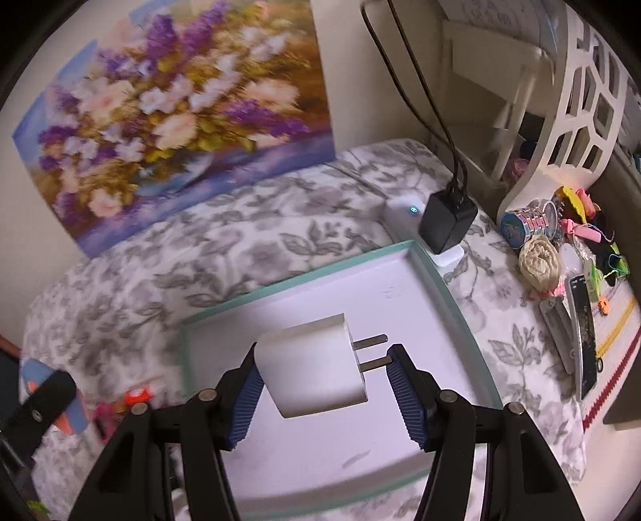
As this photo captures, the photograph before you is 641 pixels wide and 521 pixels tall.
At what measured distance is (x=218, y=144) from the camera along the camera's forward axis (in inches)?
12.57

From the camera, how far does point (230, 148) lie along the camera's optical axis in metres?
0.33

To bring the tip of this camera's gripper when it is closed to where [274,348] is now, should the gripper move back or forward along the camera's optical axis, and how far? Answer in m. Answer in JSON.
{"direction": "back", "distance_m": 0.034}

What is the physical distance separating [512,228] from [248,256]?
0.38 metres

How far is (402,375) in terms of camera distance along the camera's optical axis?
9.3 cm

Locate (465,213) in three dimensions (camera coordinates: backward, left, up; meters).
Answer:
(-0.205, -0.137, 0.067)

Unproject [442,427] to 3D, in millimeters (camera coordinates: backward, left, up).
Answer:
(-62, -38, -46)

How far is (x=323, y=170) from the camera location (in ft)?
1.28

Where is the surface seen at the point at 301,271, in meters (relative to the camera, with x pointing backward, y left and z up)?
(-0.302, 0.028, 0.014)

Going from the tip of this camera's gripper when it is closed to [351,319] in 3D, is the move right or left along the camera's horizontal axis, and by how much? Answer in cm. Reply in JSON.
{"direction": "right", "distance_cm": 2.9}

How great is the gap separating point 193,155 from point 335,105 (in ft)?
0.85

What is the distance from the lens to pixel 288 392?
0.316 ft

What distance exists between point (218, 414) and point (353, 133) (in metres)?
0.49

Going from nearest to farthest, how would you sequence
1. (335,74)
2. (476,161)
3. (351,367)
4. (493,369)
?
(351,367), (493,369), (335,74), (476,161)

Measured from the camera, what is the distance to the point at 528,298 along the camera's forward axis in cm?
25.3

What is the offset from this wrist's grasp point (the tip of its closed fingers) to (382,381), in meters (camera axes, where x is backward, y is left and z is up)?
(-0.102, -0.058, -0.064)

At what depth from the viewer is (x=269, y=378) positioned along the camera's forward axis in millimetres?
96

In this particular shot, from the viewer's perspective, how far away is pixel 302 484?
0.19 metres

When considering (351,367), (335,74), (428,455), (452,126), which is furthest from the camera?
(452,126)

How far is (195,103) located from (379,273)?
361mm

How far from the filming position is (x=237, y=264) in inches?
12.47

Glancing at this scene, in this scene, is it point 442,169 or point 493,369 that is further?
point 442,169

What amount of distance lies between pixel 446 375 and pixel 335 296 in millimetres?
152

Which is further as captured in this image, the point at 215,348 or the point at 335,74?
the point at 335,74

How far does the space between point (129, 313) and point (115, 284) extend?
0.305 ft

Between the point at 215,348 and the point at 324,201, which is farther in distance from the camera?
the point at 324,201

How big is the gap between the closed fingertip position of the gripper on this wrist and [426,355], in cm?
15.9
